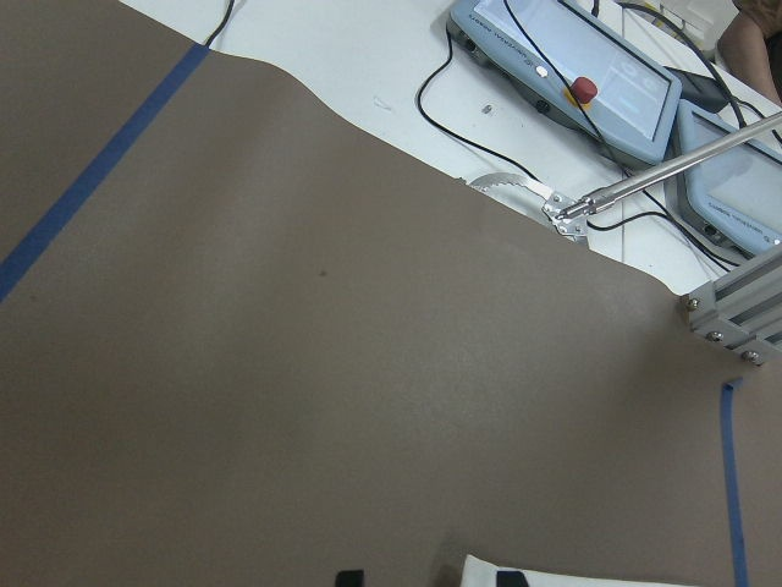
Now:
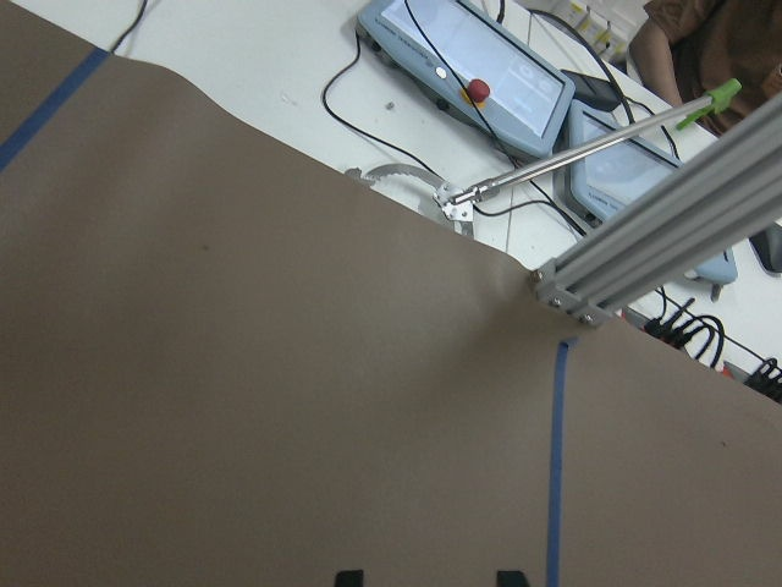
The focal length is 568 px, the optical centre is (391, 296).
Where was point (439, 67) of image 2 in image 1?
[539, 66]
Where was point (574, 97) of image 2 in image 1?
[682, 96]
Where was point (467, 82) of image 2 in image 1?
[571, 81]
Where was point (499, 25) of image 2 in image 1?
[596, 19]
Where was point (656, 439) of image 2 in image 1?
out of view
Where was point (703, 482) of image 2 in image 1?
out of view
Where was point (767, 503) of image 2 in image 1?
out of view
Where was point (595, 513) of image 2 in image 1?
out of view
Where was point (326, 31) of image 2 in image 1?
[415, 29]
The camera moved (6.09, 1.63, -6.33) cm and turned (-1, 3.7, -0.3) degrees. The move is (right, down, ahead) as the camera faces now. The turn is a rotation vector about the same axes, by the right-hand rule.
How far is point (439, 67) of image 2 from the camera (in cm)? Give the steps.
In image 1: (539, 66)
Lens distortion: small
With the camera's turn undone = (539, 66) rotated by (1, -3.7, 0.3) degrees = (503, 59)
Shift in x = 503 - 439 = 64 px
Pixels from centre = 503 - 391 = 112 px
Depth = (focal length · move right - pixels from centre · move ahead) / shift = (568 · 6.09 - 112 · (-6.33)) / 64 = (3459.12 - (-708.96)) / 64 = 4168.08 / 64 = 65.1 cm
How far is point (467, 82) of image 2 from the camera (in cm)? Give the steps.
In image 1: (571, 81)
Lens distortion: small
With the camera's turn undone = (571, 81) rotated by (1, -3.7, 0.3) degrees = (534, 74)
Shift in x = 534 - 467 = 67 px
Pixels from centre = 534 - 391 = 143 px
Depth = (focal length · move right - pixels from centre · move ahead) / shift = (568 · 6.09 - 143 · (-6.33)) / 67 = (3459.12 - (-905.19)) / 67 = 4364.31 / 67 = 65.1 cm
